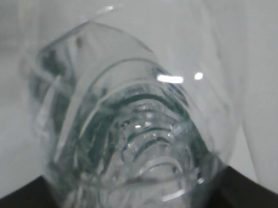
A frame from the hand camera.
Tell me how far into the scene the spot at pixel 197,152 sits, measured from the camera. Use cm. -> About 9.6 cm
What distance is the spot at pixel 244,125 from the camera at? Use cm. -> About 47.2 cm
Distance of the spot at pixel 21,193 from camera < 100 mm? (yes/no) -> Yes
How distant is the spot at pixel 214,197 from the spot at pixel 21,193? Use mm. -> About 60 mm
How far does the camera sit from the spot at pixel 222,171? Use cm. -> About 8.2 cm
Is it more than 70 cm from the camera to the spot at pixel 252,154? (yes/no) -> No
